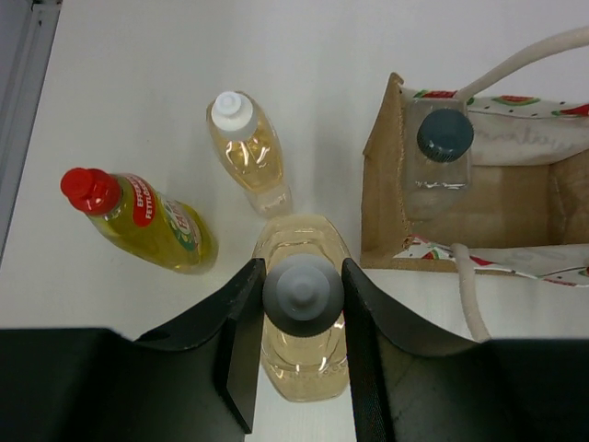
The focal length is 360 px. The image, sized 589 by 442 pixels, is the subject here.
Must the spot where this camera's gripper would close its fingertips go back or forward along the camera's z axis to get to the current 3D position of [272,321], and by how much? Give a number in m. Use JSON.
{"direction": "back", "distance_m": 0.024}

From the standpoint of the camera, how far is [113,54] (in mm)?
485

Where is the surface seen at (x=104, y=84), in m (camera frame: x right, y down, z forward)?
(-0.260, -0.183, 0.475)

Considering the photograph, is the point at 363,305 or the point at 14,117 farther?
the point at 14,117

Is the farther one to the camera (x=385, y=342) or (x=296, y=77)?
(x=296, y=77)

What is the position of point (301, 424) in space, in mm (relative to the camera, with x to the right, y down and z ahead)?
(2, 209, 367)

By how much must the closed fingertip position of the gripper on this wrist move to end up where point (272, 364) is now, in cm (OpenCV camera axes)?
(-1.2, 4.3, 0.8)

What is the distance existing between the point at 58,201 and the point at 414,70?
0.474m

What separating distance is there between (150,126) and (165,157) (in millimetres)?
48

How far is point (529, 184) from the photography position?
0.407m

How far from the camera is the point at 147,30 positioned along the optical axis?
49.1 centimetres

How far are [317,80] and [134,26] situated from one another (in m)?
0.271

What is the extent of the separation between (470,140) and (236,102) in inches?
6.28

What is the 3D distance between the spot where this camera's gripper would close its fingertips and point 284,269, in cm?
2.2

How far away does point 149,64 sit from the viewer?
477 millimetres

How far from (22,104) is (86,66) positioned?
0.109 metres

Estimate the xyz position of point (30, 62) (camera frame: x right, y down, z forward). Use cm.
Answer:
(-38.7, -23.0, 51.3)

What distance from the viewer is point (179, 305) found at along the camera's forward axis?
40.1 centimetres

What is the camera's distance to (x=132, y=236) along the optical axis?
0.263m

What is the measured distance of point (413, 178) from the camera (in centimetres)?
25.4

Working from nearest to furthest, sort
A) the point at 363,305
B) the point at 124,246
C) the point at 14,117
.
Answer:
the point at 363,305 → the point at 124,246 → the point at 14,117

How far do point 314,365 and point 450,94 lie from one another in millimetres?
226

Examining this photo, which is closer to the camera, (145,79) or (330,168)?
(330,168)

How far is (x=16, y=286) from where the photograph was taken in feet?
1.368

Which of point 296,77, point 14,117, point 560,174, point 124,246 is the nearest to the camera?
point 124,246

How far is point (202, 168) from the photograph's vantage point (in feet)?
1.437

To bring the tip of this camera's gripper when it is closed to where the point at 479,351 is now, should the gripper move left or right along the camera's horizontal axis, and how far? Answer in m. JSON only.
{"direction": "right", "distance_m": 0.017}
